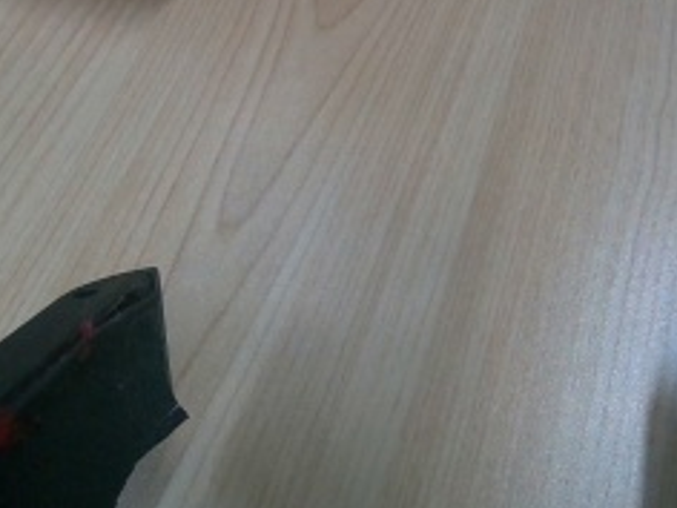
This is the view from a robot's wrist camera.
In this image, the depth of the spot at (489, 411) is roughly 10 cm.
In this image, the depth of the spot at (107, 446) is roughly 8 cm.
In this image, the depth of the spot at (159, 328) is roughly 9 cm.
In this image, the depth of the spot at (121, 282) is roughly 9 cm.
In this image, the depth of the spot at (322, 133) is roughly 14 cm.
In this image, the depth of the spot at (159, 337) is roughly 9 cm.
